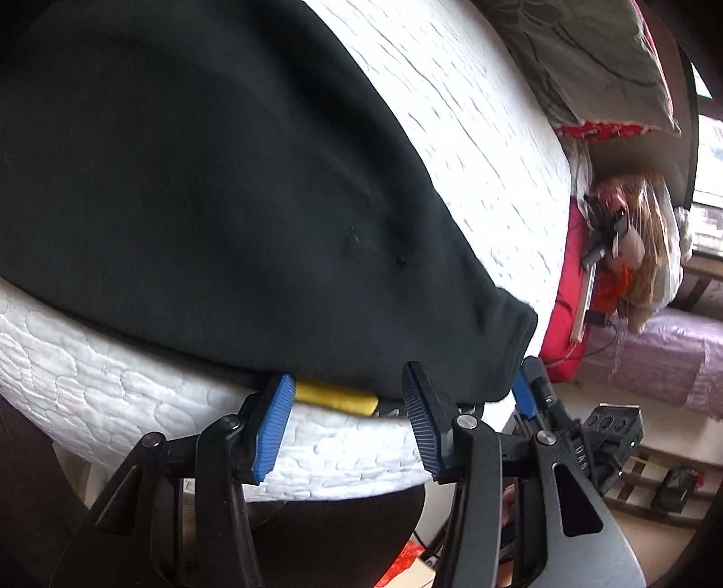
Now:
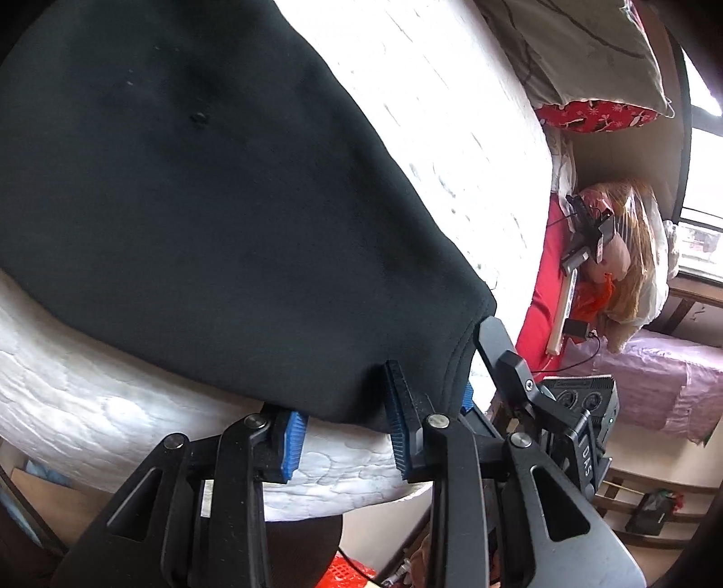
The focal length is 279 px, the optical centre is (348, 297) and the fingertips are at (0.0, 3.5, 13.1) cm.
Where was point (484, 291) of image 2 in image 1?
[528, 314]
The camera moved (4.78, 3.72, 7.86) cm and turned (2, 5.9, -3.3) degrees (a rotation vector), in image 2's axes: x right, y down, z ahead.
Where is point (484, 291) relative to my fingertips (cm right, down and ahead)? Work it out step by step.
In image 1: (528, 314)
Lens distortion: too large to triangulate
Depth by eye: about 15.8 cm
Right of the camera: about 8.4 cm
Down from the camera: about -0.3 cm
From the fingertips = (right, down, depth) - fingertips = (8.4, -0.3, 15.8) - (0.0, 3.5, 13.1) = (8.4, -3.8, 2.7) cm
Between the fingers? no
